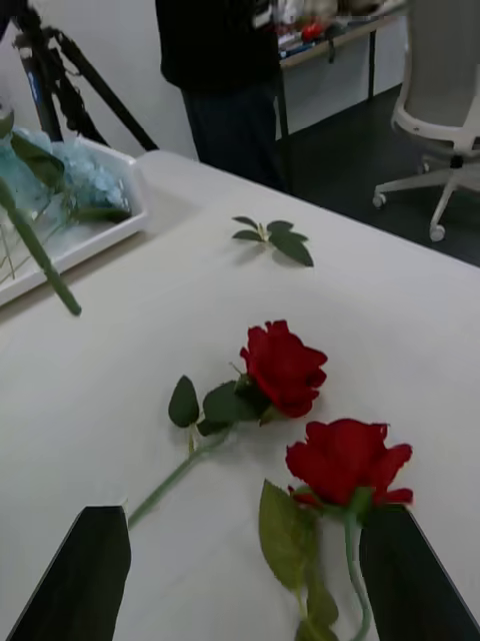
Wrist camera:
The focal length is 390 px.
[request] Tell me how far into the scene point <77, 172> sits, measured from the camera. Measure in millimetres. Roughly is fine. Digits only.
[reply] 674
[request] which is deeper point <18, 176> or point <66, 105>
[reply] point <66, 105>
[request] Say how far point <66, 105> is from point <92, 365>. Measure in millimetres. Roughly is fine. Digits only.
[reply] 862
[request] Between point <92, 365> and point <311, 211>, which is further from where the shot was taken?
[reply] point <311, 211>
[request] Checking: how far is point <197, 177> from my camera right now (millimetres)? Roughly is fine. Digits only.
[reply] 838
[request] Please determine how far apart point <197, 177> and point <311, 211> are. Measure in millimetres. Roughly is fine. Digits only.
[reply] 310
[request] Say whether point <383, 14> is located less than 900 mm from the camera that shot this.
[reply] no
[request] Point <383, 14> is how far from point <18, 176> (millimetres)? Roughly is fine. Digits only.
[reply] 1963
